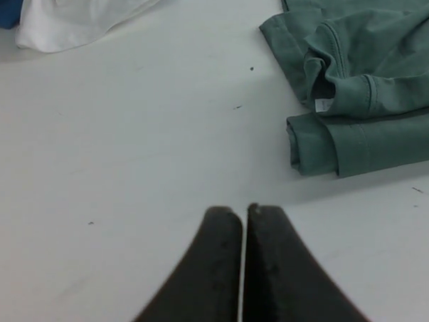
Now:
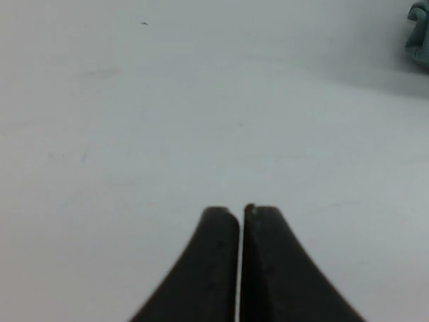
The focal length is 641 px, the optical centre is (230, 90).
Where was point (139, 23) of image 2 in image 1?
[86, 224]
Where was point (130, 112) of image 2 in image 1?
[106, 312]
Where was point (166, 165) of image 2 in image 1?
out of view
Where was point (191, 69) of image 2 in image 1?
[139, 250]
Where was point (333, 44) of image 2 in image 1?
[239, 176]
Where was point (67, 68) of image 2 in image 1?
[46, 293]
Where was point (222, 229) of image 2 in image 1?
on the gripper
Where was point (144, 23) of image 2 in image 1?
[90, 221]
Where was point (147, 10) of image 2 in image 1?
[88, 208]
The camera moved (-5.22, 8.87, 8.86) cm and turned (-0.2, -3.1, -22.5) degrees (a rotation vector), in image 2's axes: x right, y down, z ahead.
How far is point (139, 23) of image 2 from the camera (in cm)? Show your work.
Same point in image 1: (86, 224)
Lens distortion: small
Without the rotation = (86, 224) rotated by (0.2, 3.1, 22.5) degrees = (82, 162)
Disparity in y = 162 − 23 = 139 px
Pixels from centre = 162 − 90 = 72 px
Depth = (focal length × move down − pixels from centre × move ahead) ÷ disparity = (641 × 8.87 − 72 × 8.86) ÷ 139 = (5685.67 − 637.92) ÷ 139 = 5047.75 ÷ 139 = 36.3 cm
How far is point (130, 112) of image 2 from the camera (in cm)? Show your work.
Same point in image 1: (106, 312)
Lens distortion: small
Without the rotation = (106, 312) rotated by (0.2, 3.1, 22.5) degrees = (67, 250)
Disparity in y = 250 − 112 = 138 px
Pixels from centre = 250 − 90 = 160 px
Depth = (focal length × move down − pixels from centre × move ahead) ÷ disparity = (641 × 8.87 − 160 × 8.86) ÷ 138 = (5685.67 − 1417.6) ÷ 138 = 4268.07 ÷ 138 = 30.9 cm
